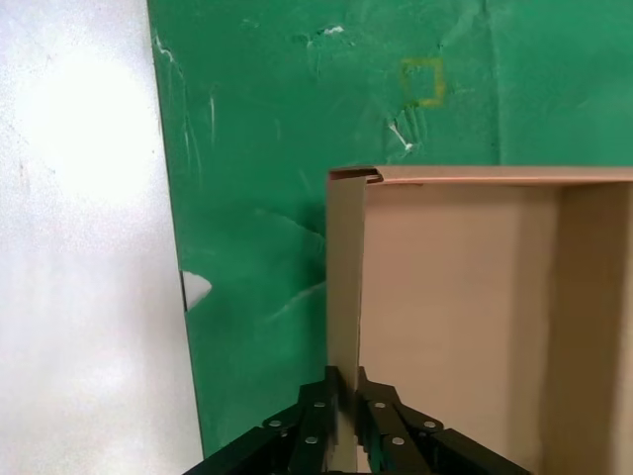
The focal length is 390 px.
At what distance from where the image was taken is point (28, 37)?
20.5 cm

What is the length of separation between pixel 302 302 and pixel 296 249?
37mm

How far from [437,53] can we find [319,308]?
0.708 ft

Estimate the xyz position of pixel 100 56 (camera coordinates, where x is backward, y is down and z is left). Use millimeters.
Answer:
(-217, -104, 124)

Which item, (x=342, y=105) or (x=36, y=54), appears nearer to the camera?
(x=36, y=54)

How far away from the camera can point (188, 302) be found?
0.797 ft

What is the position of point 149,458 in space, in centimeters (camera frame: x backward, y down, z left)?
(-24.0, 13.7, 10.6)

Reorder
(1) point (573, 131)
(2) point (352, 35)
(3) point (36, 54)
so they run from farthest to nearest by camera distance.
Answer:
(1) point (573, 131) → (2) point (352, 35) → (3) point (36, 54)

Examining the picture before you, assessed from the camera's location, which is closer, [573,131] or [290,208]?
[290,208]

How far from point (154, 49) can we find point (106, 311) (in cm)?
15.7

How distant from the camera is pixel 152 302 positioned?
23.5cm

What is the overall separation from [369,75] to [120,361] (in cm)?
25.2

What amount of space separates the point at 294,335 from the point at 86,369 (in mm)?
128

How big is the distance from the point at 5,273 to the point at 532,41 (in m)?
0.43

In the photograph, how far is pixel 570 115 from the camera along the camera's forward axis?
359mm

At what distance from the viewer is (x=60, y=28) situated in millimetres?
210

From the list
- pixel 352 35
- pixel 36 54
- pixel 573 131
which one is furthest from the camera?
pixel 573 131

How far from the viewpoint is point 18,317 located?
210 millimetres

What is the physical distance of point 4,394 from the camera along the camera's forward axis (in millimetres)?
210

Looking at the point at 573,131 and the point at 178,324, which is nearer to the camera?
the point at 178,324

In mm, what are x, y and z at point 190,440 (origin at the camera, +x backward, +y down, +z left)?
(-249, 130, 83)

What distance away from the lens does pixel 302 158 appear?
0.27m

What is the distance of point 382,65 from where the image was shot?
283 millimetres
